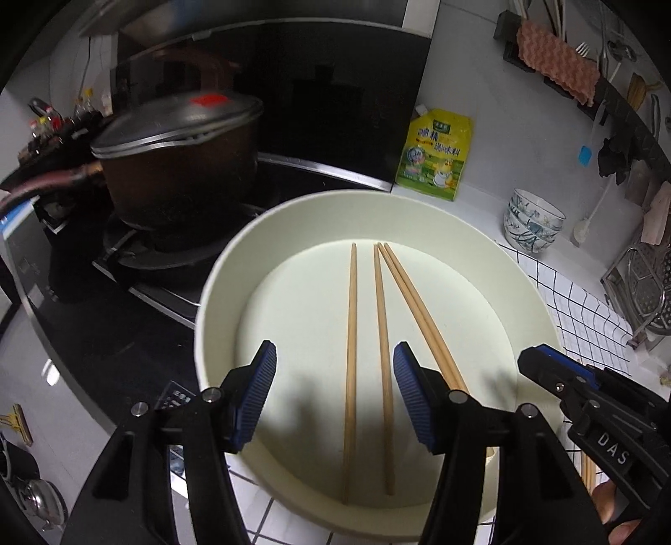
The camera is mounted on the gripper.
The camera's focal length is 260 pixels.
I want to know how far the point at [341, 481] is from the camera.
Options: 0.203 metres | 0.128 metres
0.128 metres
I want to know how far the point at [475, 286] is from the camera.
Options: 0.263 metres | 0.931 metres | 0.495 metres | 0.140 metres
0.263 metres
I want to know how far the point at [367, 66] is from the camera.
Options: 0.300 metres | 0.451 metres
0.300 metres
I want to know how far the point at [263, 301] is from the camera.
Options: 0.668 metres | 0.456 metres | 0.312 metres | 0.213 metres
0.213 metres
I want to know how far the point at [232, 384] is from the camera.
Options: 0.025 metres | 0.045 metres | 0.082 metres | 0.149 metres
0.082 metres
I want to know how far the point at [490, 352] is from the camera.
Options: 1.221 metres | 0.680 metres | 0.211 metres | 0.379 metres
0.211 metres
